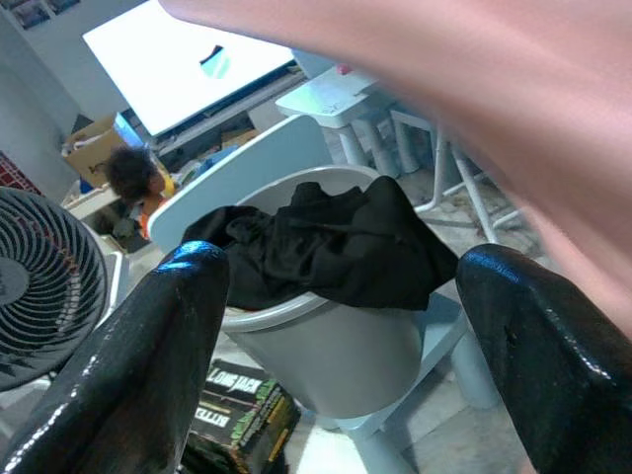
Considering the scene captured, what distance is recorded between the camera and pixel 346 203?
506 millimetres

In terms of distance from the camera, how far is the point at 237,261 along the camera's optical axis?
0.48 metres

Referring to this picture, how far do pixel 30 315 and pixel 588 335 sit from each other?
63.5 centimetres

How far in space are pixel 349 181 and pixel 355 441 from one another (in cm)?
43.9

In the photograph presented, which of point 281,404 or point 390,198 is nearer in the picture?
point 390,198

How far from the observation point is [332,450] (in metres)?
0.94

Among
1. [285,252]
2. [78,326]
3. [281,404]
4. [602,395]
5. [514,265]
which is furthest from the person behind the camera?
[281,404]

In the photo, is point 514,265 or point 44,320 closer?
point 514,265

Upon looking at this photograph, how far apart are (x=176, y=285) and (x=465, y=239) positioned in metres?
1.29

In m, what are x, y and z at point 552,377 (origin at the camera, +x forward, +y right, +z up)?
(0.066, 0.038, -0.023)

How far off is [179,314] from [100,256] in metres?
0.60

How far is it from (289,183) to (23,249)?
399 millimetres

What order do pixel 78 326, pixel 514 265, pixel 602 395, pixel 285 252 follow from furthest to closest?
1. pixel 78 326
2. pixel 285 252
3. pixel 514 265
4. pixel 602 395

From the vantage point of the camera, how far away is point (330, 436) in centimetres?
96.3

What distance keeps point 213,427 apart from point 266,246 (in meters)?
0.63

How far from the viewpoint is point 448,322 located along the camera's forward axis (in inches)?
28.46

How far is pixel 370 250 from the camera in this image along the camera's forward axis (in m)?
0.41

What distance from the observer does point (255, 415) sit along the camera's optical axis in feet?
2.93

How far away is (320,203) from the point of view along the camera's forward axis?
482mm

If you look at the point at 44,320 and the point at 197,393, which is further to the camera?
the point at 44,320

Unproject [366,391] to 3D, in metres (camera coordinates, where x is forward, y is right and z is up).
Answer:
(0.592, 0.067, -0.225)

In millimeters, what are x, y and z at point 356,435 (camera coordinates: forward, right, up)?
(660, 59, -324)

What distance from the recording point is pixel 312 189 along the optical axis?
0.49 metres
